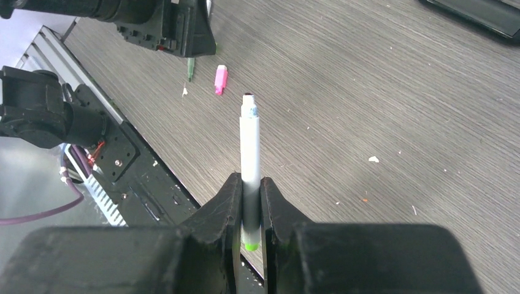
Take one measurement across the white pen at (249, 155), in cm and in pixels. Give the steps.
Physical size: about 7.6 cm
Edges: (249, 93), (251, 250)
Size in pixels = sqrt((251 - 249)^2 + (250 - 93)^2) = 157 px
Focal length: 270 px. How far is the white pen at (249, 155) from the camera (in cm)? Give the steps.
Depth = focal length * physical size / size in pixels = 270 * 7.6 / 157 = 13.1 cm
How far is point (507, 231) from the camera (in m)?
0.243
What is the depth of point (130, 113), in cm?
43.6
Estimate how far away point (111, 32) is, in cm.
48.2
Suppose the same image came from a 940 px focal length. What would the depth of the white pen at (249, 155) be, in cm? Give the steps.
Depth = focal length * physical size / size in pixels = 940 * 7.6 / 157 = 45.5 cm
